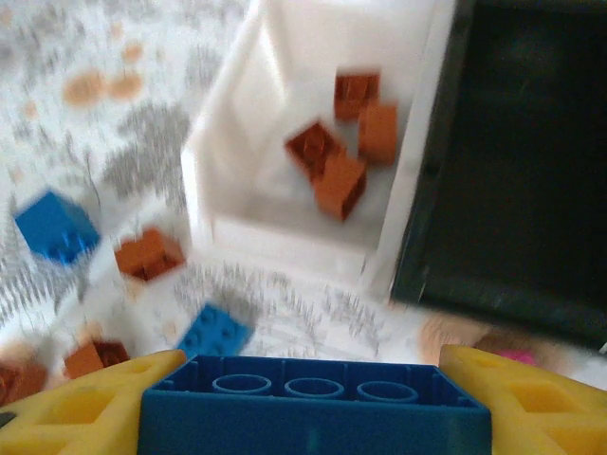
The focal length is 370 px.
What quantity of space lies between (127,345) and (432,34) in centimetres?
26.7

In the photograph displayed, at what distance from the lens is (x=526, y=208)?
0.778ft

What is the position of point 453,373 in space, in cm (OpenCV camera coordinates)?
(3.3, 3.3, 8.2)

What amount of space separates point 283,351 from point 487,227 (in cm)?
15.2

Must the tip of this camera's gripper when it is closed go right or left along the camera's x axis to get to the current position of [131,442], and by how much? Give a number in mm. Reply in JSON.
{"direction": "left", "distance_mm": 32}

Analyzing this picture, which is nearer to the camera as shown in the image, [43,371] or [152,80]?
[43,371]

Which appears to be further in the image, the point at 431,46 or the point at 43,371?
the point at 43,371

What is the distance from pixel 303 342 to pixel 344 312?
3.2 cm

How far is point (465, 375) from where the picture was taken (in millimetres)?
77

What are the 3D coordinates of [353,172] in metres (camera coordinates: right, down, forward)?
(0.029, -0.033, 0.227)

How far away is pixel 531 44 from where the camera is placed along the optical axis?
218 mm

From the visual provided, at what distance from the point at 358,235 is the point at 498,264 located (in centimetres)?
8.8

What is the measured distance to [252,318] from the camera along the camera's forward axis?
23.9cm

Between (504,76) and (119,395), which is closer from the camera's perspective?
(119,395)

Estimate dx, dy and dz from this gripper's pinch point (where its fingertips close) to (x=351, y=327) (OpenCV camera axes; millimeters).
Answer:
(27, 26, 136)

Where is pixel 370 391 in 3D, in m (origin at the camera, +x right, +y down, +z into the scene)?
(0.014, 0.036, 0.080)

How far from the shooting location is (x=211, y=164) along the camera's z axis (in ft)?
0.69

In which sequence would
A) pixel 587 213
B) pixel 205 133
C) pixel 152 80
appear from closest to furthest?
pixel 205 133 < pixel 587 213 < pixel 152 80

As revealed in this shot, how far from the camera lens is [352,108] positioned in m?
0.25

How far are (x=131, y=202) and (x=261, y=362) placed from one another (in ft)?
0.76

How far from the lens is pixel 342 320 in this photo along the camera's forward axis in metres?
0.23

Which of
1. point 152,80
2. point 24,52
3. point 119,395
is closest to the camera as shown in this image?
point 119,395

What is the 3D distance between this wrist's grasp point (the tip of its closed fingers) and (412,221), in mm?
101

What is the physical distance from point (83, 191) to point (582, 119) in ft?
1.23

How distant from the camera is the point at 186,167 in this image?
0.655 feet

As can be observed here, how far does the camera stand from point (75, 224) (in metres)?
0.25

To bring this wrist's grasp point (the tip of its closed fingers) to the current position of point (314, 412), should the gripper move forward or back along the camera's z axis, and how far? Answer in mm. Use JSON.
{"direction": "back", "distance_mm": 33}
